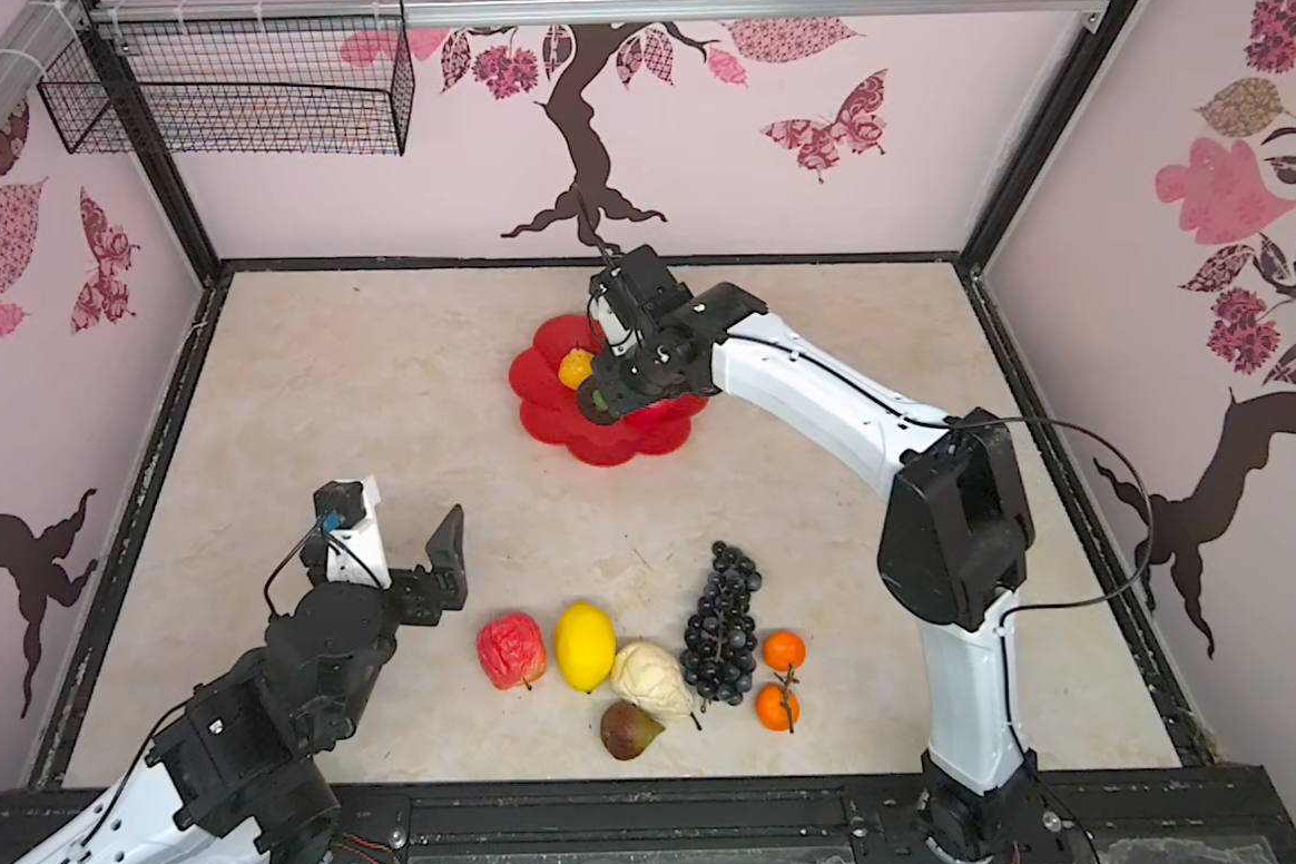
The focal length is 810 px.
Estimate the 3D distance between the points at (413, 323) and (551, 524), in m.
0.372
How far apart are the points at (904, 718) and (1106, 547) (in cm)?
38.2
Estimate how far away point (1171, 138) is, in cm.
86.2
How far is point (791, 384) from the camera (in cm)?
60.1
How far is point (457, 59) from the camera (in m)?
1.030
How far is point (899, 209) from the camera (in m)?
1.246
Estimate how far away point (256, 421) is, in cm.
105.8
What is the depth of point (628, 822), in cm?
77.2
